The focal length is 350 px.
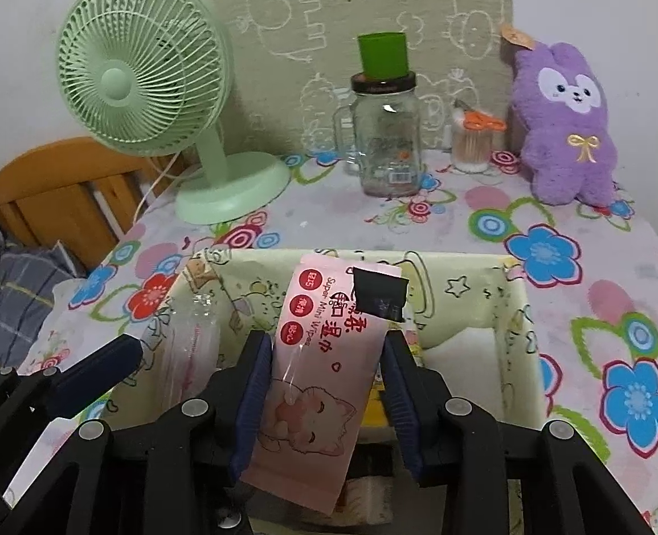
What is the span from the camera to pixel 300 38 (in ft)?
1.358

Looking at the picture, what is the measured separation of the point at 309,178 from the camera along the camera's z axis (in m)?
0.473

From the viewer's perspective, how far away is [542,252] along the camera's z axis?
298 millimetres

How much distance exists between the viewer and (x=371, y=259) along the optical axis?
18.7 centimetres

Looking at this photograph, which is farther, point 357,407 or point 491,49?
point 491,49

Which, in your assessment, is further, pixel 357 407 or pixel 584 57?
pixel 584 57

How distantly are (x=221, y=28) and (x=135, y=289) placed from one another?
28.9 centimetres

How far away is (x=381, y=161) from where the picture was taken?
373mm

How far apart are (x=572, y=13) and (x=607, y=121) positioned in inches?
6.45

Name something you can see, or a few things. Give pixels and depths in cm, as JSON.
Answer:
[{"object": "purple plush rabbit", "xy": [564, 124], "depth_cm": 30.9}, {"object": "box", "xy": [515, 317], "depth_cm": 14.8}]

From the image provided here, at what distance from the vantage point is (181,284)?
196 mm

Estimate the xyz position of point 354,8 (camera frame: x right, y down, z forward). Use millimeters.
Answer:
(34, -341, 372)

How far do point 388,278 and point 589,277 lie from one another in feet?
0.860

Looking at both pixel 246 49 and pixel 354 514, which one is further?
pixel 246 49

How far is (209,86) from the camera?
0.295m

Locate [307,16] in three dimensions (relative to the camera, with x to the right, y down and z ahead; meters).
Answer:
(-0.028, -0.340, 0.390)

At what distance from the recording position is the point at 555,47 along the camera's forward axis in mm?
326

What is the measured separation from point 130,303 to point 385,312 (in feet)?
1.056
